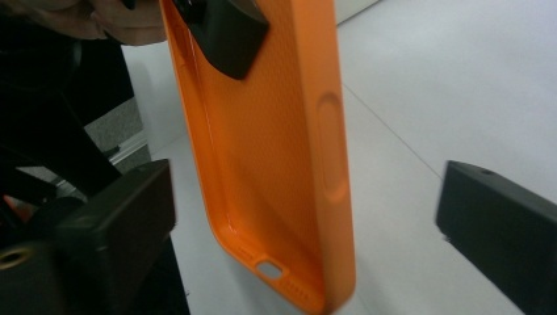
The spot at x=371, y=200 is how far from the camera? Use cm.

approximately 20.6 centimetres

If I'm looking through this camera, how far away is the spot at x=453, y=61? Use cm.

approximately 24.5 centimetres

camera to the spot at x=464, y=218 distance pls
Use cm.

approximately 7.7 centimetres

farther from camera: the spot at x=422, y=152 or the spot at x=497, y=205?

the spot at x=422, y=152

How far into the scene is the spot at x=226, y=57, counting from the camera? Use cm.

approximately 8.4 centimetres

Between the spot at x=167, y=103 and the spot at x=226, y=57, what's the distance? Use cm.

approximately 27.3 centimetres

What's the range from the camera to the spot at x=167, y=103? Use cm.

approximately 33.1 centimetres

